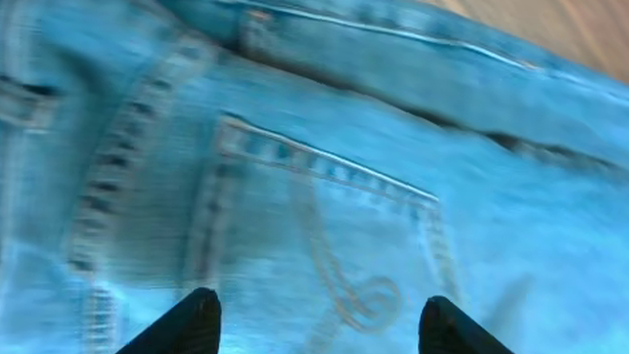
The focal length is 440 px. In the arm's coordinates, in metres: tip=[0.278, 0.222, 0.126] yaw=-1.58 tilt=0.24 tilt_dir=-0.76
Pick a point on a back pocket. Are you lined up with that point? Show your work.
Back pocket: at (322, 231)
Where the gripper would land: (279, 156)
Gap right in the image ≈ 0.021 m
Gap up in the image ≈ -0.041 m
Image right, in the arm's axes = (cos(yaw), sin(yaw)) = (cos(-1.58), sin(-1.58)) = (-0.009, -1.000)
Image up, in the arm's axes = (-sin(yaw), cos(yaw)) = (1.000, -0.009)
Move = gap right × image right + gap up × image up = 0.021 × (-0.009, -1.000) + (-0.041) × (1.000, -0.009) = (-0.041, -0.021) m
Goal = tip + move = (0.278, 0.222) + (-0.041, -0.021) = (0.237, 0.201) m
Distance to move = √((-0.041)² + (-0.021)²) = 0.046 m
Lined up (within 0.02 m)? 0.046 ≥ 0.02, so no
